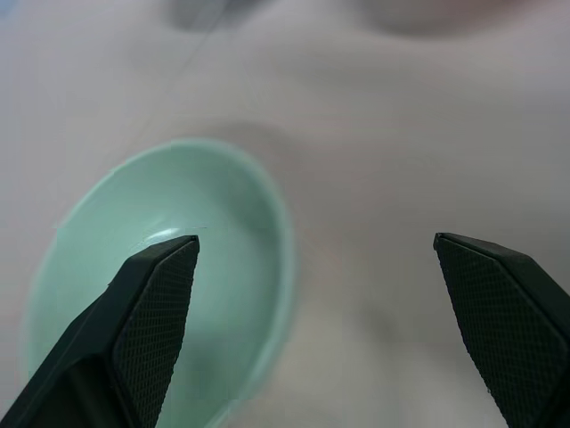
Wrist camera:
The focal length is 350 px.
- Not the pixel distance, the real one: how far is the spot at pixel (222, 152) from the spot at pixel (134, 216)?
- Approximately 2.7 in
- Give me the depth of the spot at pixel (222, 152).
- Approximately 7.3 in
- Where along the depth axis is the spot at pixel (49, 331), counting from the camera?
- Approximately 7.2 in
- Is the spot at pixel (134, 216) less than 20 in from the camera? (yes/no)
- Yes
